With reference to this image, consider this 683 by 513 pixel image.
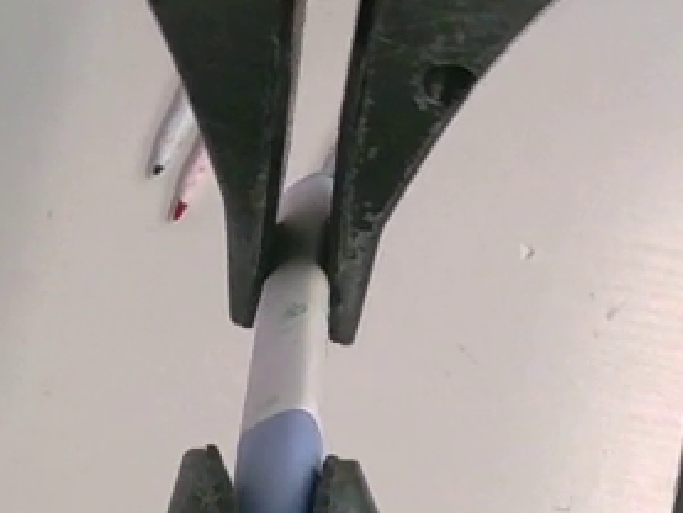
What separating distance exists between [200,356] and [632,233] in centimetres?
17.0

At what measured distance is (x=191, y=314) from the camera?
38.6cm

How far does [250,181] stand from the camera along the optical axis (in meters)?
0.170

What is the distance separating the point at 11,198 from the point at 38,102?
39mm

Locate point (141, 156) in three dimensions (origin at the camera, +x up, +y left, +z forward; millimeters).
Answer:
(37, 76, 402)

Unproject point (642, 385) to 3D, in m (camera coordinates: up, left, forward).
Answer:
(-0.049, -0.111, 0.394)

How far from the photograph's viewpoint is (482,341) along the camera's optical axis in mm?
393

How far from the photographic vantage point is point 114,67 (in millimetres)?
411

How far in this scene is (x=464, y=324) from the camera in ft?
1.295

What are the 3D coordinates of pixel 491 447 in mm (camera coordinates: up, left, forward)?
(-70, -54, 383)

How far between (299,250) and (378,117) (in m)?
0.045

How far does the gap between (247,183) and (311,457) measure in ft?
0.165

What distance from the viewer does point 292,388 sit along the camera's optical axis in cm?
15.5

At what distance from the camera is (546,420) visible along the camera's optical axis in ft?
1.271

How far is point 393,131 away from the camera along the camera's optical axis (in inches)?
6.18

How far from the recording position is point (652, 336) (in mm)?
400

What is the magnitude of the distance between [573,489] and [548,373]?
0.043 m
